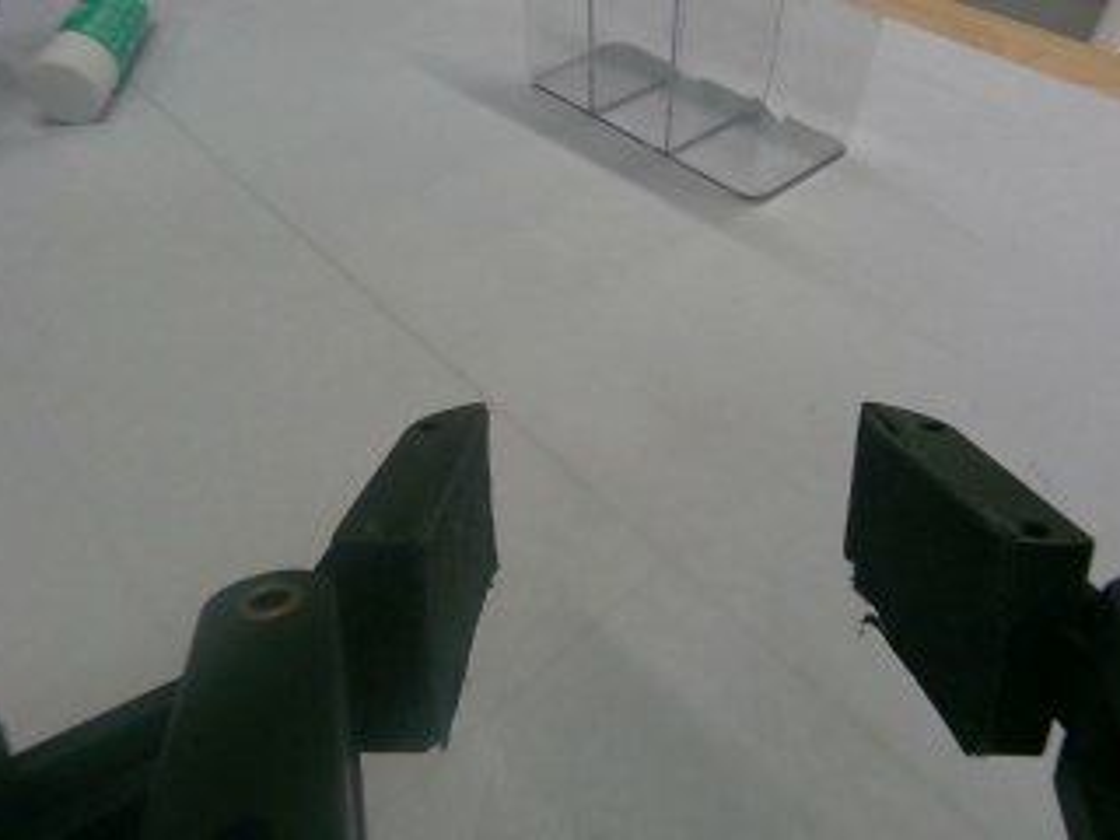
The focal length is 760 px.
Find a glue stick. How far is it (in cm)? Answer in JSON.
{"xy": [71, 78], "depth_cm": 29.8}
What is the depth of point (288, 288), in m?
0.24
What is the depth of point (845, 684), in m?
0.16
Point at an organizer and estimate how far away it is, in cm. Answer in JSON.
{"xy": [722, 78], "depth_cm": 25.9}
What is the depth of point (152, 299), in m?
0.24
